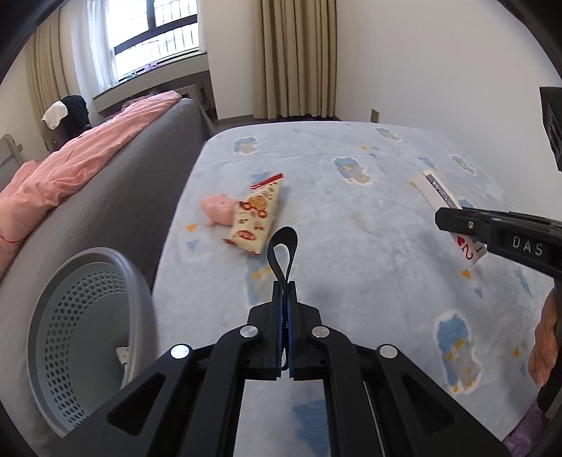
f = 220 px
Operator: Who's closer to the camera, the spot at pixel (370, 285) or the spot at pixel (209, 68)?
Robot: the spot at pixel (370, 285)
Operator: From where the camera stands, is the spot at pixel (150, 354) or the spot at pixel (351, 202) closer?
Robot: the spot at pixel (150, 354)
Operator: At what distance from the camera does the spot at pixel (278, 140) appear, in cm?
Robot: roughly 41 centimetres
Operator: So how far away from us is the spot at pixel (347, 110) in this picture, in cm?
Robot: roughly 140 centimetres
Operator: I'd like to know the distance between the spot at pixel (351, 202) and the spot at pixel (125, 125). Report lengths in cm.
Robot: roughly 70 centimetres
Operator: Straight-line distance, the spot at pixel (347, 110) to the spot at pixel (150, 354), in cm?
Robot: roughly 178 centimetres
